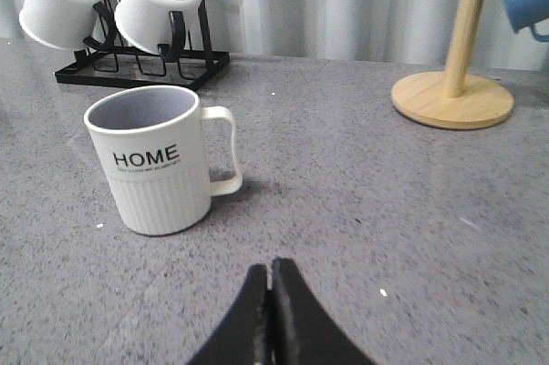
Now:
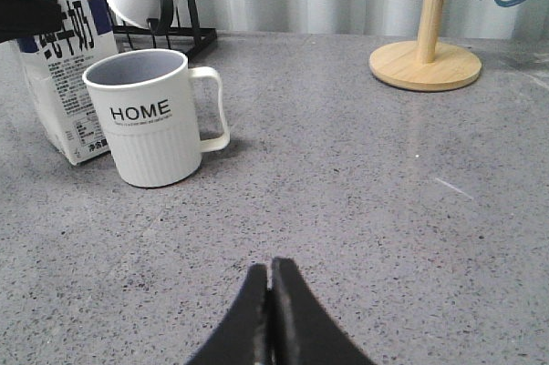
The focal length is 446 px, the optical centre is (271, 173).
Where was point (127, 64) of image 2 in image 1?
[132, 104]
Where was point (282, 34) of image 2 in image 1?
[298, 59]
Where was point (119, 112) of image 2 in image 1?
[122, 158]
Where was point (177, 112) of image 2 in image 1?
[186, 157]
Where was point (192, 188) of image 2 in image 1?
[200, 238]
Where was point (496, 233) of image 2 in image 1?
[542, 308]
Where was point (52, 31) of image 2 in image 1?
moved
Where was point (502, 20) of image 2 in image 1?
[533, 49]
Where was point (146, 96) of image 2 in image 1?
[152, 141]
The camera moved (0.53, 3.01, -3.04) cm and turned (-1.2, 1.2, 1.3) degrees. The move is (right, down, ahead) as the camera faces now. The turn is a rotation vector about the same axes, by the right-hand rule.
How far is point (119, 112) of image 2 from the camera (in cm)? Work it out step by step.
Same point in image 1: (122, 158)
Lens distortion: small
Without the rotation = (122, 158) rotated by (1.2, -1.2, -1.3) degrees = (111, 152)
Shift in y = 152 - 112 = 40 px
Pixels from centre = 152 - 173 = -21 px
Depth = (focal length × move down - pixels from centre × move ahead) / shift = (446 × 3.01 - (-21) × (-3.04)) / 40 = (1342.46 - 63.84) / 40 = 1278.62 / 40 = 32.0 cm
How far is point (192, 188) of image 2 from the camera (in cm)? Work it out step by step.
Same point in image 1: (200, 238)
Lens distortion: small
Without the rotation = (200, 238) rotated by (1.2, -1.2, -1.3) degrees = (192, 230)
Shift in y = 230 - 188 = 42 px
Pixels from centre = 230 - 173 = 57 px
Depth = (focal length × move down - pixels from centre × move ahead) / shift = (446 × 3.01 - 57 × (-3.04)) / 42 = (1342.46 - (-173.28)) / 42 = 1515.74 / 42 = 36.1 cm
